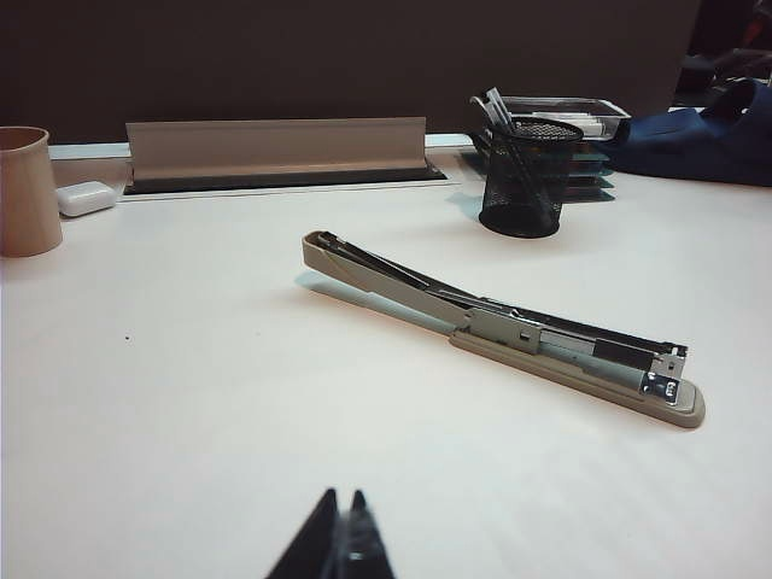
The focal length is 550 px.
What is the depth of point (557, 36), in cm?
75.5
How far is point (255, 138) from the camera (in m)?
0.672
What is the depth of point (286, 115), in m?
0.709
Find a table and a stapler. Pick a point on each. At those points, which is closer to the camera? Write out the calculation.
Table: at (182, 398), depth: about 32.7 cm
Stapler: at (506, 332), depth: about 36.7 cm
Compare the depths: 32.7 < 36.7
Closer: table
